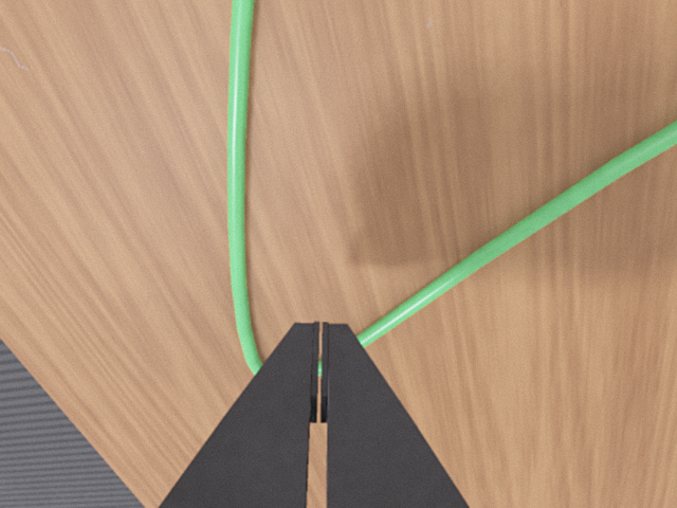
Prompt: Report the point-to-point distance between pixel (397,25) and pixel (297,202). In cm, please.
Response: 6 cm

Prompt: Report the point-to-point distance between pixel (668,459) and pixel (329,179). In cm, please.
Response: 21 cm

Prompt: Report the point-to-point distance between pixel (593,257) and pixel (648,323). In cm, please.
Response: 4 cm

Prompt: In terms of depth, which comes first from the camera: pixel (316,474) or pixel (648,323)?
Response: pixel (648,323)

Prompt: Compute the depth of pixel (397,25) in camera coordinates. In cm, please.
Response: 12 cm

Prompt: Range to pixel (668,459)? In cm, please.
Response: 21 cm

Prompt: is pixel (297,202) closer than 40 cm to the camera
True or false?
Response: true

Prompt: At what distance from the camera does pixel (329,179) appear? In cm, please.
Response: 15 cm

